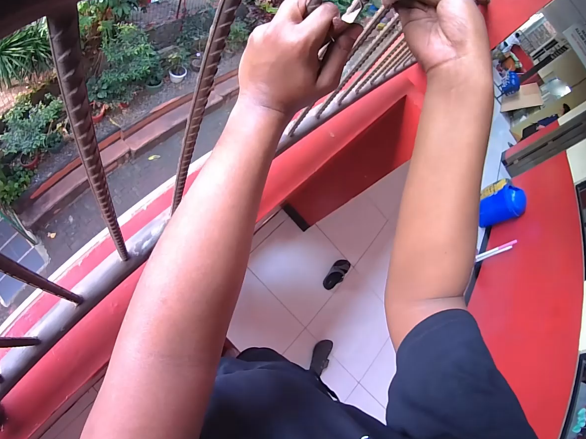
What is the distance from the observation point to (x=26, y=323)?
0.361 meters

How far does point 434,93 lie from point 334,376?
1925 millimetres

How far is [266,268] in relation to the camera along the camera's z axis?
6.399 feet

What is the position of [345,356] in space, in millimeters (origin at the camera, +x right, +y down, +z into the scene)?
(368, 896, 1867)

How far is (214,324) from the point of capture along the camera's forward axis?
220 millimetres

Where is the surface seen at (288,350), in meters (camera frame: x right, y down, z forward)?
(-0.016, 0.783, 1.725)

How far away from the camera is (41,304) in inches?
15.25

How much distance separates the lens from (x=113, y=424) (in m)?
0.143

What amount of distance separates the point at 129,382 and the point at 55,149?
6.035 metres

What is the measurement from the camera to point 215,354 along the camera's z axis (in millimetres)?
221

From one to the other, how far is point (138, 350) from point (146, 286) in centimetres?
4.8

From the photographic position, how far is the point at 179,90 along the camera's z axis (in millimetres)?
6178

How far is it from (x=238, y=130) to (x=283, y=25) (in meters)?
0.102

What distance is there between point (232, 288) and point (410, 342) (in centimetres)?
18.0

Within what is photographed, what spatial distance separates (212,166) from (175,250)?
0.079 metres

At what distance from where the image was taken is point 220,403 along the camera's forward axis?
31.0 cm

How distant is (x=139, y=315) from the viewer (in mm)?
192

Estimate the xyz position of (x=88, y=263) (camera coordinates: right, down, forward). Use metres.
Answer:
(-0.354, 0.072, 0.443)
